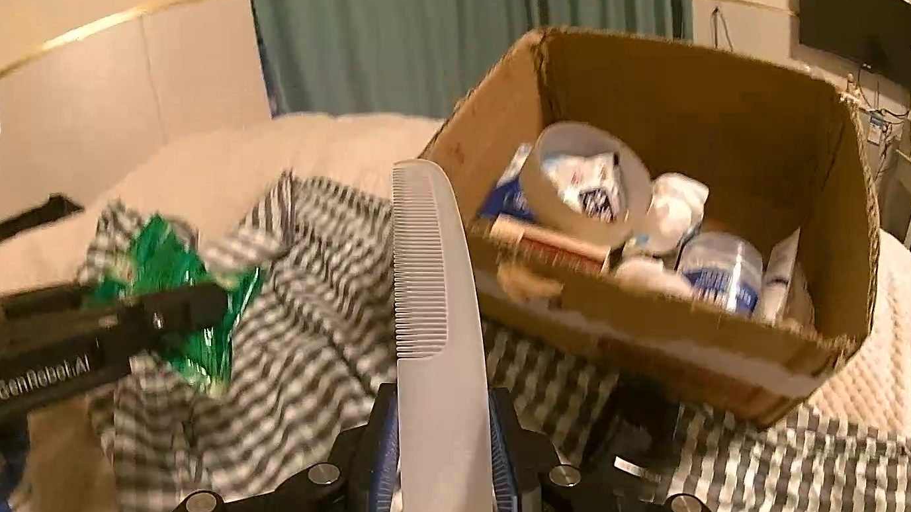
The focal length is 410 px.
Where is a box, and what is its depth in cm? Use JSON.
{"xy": [709, 73], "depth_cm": 23.8}
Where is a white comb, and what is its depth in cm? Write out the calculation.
Pixel: (438, 351)
Opposite edges: (397, 373), (485, 368)
Size in the image = sqrt((485 - 397)**2 + (373 - 368)**2) = 88 px
Physical size ~ 2.6 cm
Depth = focal length * physical size / size in the image = 410 * 2.6 / 88 = 12.1 cm
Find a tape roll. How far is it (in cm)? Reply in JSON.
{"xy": [636, 179], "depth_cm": 24.4}
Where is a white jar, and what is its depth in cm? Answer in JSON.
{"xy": [719, 272], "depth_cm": 20.9}
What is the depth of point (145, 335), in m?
0.117
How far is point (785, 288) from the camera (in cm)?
18.1
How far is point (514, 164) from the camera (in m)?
0.275
